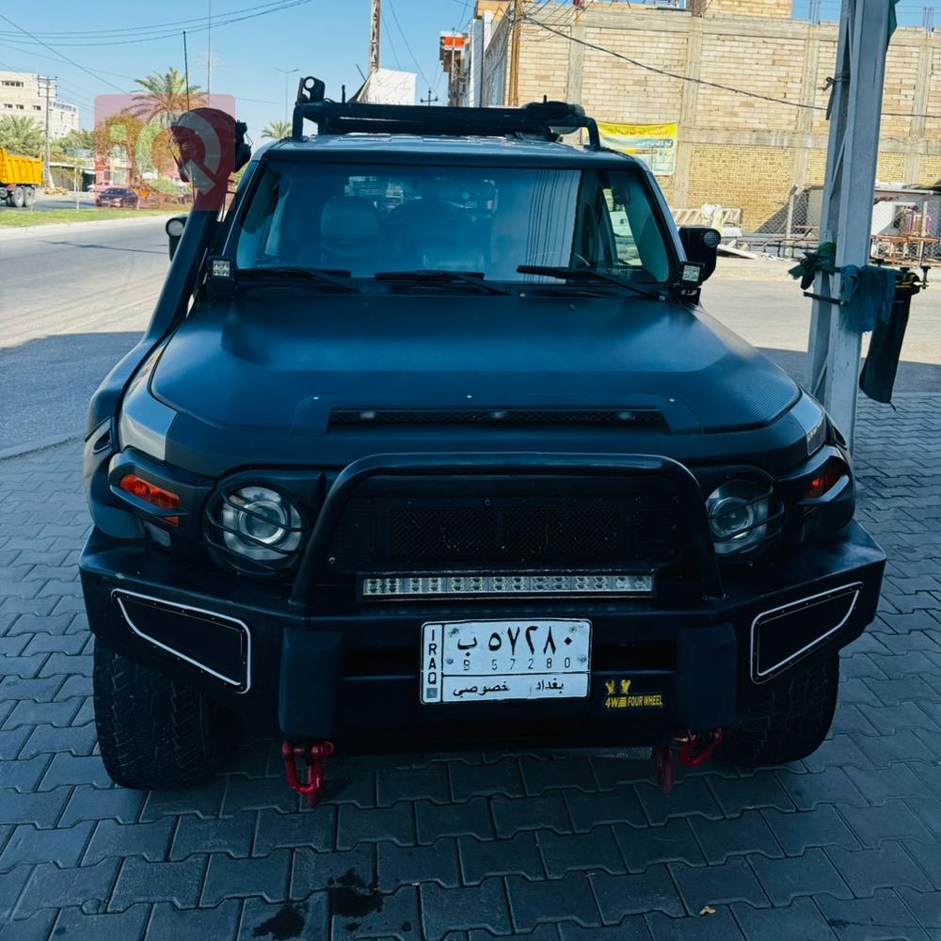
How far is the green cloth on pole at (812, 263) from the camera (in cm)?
632.4
